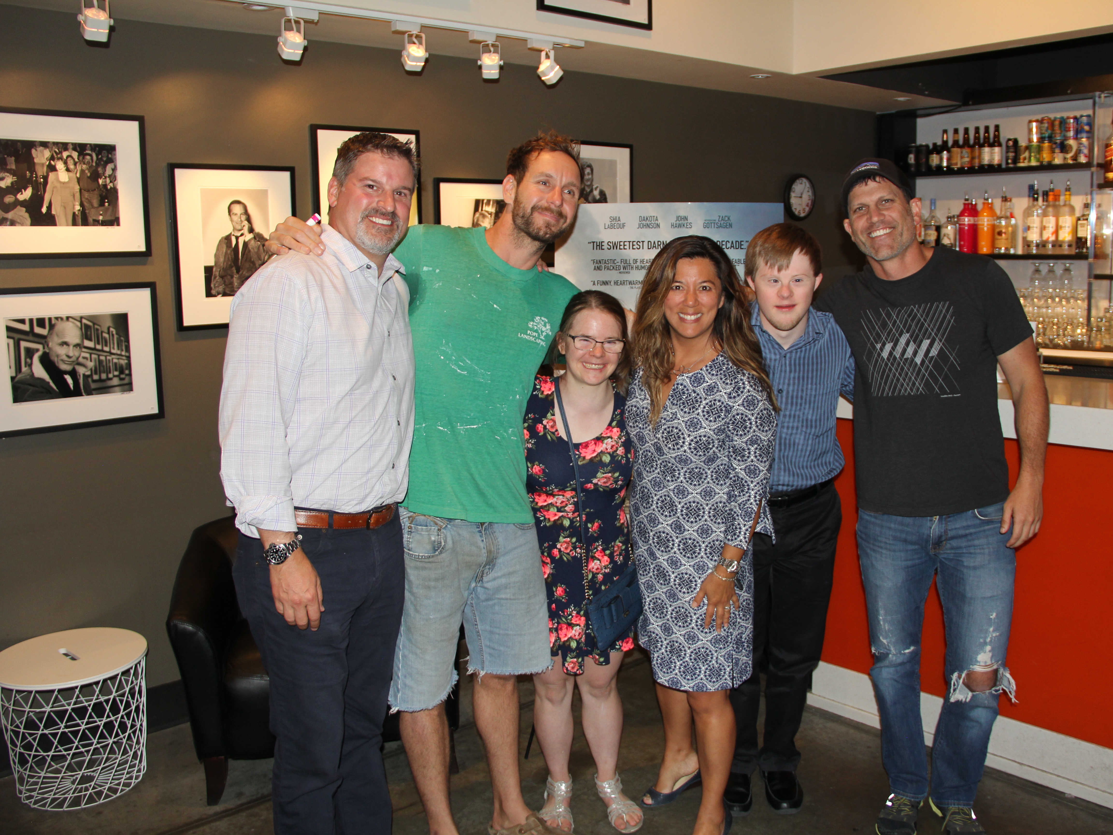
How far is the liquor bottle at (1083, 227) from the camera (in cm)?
577.0
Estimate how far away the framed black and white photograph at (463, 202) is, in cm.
421.1
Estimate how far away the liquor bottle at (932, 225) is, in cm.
628.1
